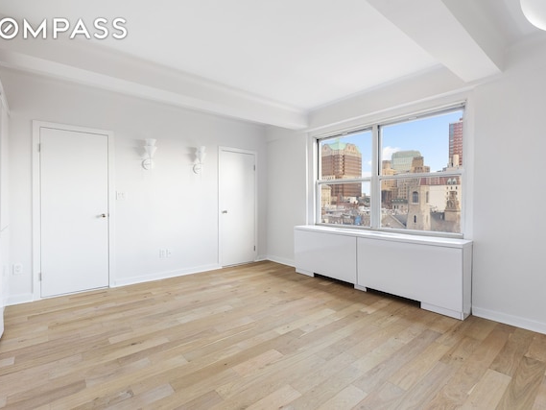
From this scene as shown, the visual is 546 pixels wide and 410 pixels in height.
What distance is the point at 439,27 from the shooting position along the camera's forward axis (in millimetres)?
1907

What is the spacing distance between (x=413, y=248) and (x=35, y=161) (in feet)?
14.5

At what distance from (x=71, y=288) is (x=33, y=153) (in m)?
1.69

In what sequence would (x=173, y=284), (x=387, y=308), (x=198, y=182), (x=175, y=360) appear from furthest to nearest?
(x=198, y=182), (x=173, y=284), (x=387, y=308), (x=175, y=360)

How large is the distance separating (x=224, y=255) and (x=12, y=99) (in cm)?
347

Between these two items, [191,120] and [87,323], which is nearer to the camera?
[87,323]

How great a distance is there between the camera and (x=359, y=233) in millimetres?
3636

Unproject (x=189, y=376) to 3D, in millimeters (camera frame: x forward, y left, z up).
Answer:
(1863, 576, -1178)

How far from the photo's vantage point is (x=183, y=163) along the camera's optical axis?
433 cm

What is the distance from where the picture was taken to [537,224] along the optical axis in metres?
2.56

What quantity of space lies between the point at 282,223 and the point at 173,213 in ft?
6.48

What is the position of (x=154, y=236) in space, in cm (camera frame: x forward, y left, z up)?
(402, 178, -47)

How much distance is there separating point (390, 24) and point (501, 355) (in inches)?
108

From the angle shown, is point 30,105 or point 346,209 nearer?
point 30,105

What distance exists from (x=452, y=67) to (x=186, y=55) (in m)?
2.52

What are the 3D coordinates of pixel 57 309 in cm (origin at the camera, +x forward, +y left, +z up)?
(289, 235, -113)

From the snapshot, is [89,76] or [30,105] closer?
[89,76]

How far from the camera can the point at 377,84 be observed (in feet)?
11.6

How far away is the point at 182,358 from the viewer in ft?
6.80

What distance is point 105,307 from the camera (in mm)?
2975

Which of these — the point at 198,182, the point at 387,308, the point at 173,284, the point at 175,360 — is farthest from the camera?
the point at 198,182

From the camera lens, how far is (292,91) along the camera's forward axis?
12.3ft

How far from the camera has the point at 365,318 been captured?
2.82 m
